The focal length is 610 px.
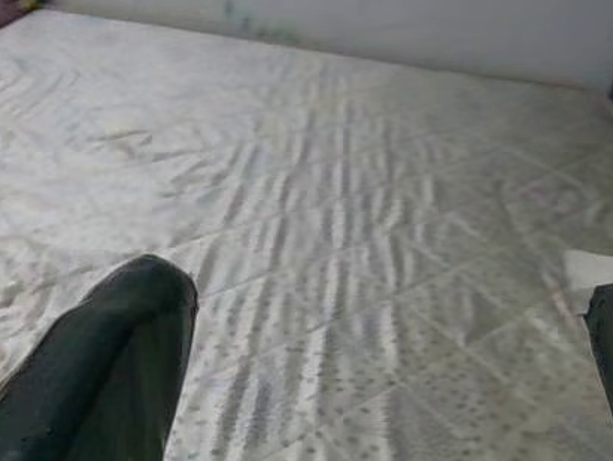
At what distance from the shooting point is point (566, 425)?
54.3 centimetres

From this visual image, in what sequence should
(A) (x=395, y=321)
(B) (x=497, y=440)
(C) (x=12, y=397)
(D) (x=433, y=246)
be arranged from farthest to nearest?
(D) (x=433, y=246)
(A) (x=395, y=321)
(B) (x=497, y=440)
(C) (x=12, y=397)

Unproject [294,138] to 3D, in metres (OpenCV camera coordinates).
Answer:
(-0.018, -0.146, 0.978)

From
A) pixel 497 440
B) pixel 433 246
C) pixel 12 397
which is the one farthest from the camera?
pixel 433 246

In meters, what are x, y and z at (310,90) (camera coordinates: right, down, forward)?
(0.009, -0.262, 1.156)

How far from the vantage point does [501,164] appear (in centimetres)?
98.4

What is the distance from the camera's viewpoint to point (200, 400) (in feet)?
1.729

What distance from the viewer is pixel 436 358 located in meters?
0.600

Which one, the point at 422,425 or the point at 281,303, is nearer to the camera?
the point at 422,425

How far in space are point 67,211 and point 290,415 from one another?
0.400m

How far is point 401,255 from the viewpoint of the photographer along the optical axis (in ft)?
2.438

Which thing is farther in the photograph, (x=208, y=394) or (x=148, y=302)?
(x=208, y=394)

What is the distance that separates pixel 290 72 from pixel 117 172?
19.97 inches

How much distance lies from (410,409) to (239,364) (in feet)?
0.539

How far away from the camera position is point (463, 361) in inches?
23.61

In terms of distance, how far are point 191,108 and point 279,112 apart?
0.146m

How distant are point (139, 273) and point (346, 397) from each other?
48.4 cm

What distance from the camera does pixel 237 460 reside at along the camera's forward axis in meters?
0.481

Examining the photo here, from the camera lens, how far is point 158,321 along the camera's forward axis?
83 millimetres

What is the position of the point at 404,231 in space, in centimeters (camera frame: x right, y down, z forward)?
(12.9, 0.2, 78.9)

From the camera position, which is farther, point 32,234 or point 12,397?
point 32,234

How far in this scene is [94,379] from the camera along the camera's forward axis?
0.216 ft

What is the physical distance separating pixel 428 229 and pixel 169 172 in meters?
0.361
